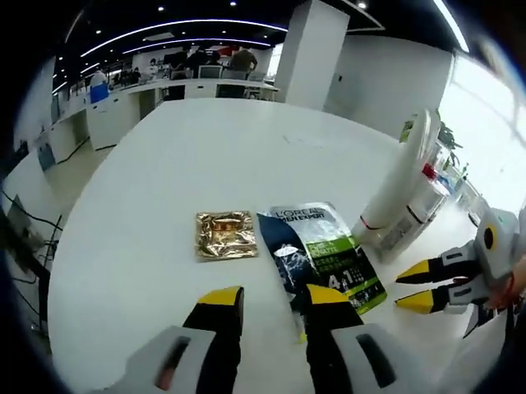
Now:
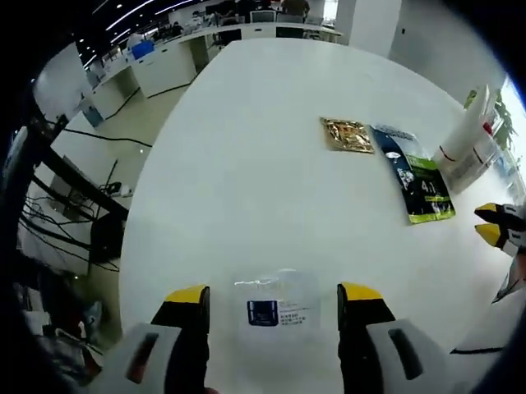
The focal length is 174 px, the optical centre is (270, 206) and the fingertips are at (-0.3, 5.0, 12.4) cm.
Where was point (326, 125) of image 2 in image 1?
[201, 225]
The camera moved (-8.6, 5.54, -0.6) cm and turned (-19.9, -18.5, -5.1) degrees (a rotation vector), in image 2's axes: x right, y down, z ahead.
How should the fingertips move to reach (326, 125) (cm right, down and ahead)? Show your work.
Match in image 1: (201, 225)
Lens distortion: too large to triangulate
Depth ≈ 19.9 cm
Right of the camera ≈ 7.2 cm
Down from the camera ≈ -10.5 cm
Offset = (right, down, depth) - fingertips = (7.2, -10.5, 19.9) - (-0.3, 5.0, 12.4) = (7.5, -15.5, 7.5) cm
Between the fingers? no
